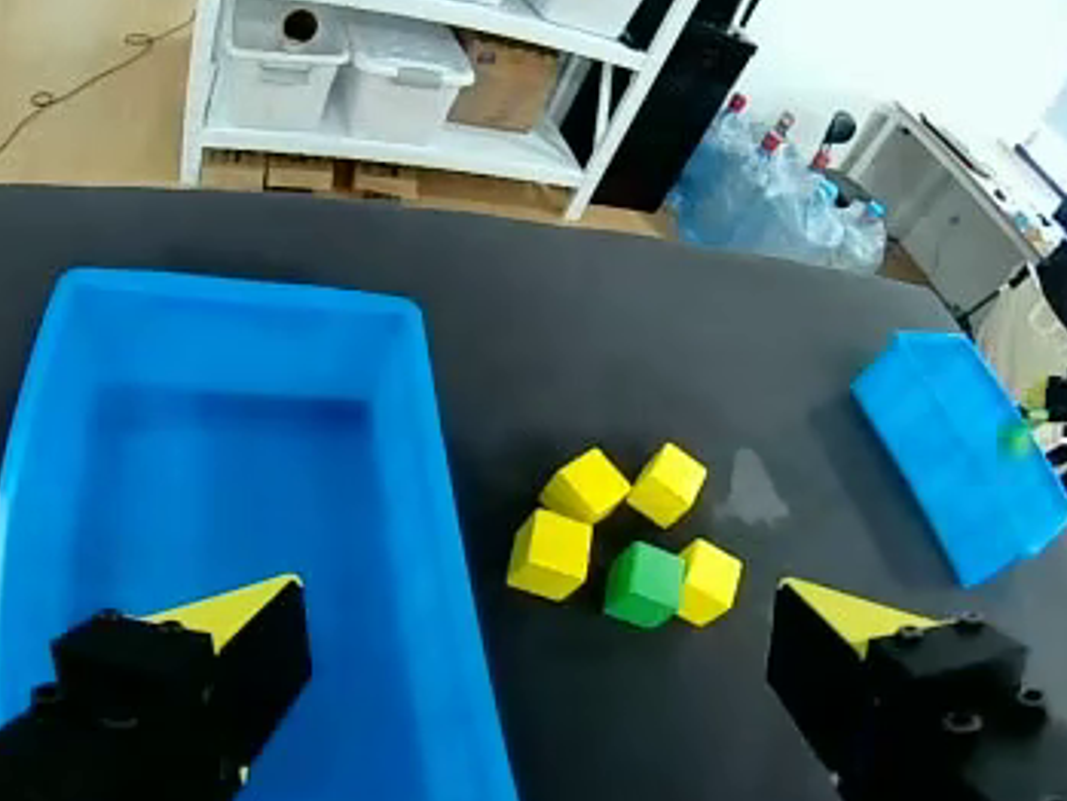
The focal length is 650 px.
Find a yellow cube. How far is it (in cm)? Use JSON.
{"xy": [551, 545], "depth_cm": 29.0}
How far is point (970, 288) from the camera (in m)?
2.494
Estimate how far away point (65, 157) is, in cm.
127.7
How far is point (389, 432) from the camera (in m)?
0.296
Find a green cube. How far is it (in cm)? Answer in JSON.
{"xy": [646, 576], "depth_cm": 29.7}
